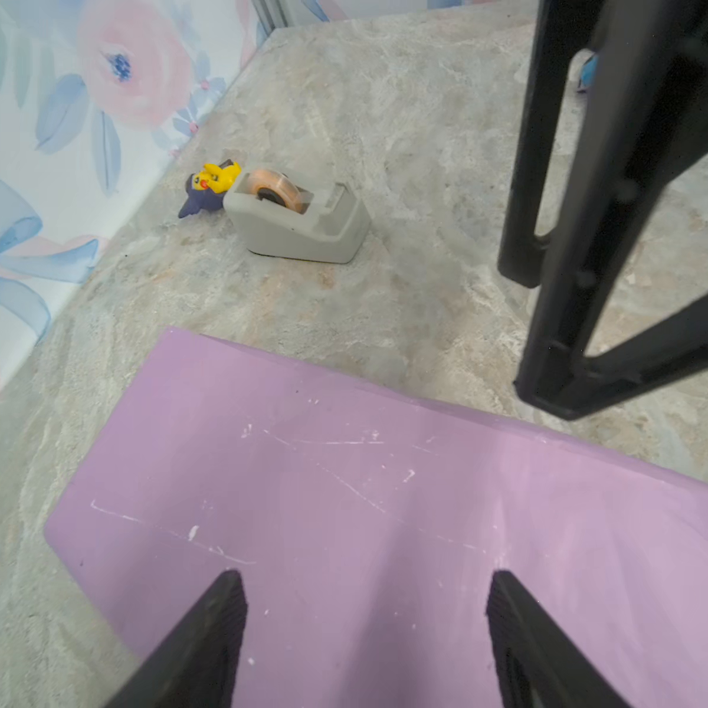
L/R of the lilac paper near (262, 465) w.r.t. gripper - Left.
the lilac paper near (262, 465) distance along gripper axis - 3.3 in.
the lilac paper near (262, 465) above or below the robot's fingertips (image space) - Above.
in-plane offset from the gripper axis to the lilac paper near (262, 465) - 1.9 in to the left / 1.4 in down.
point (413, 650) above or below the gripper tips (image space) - Below.
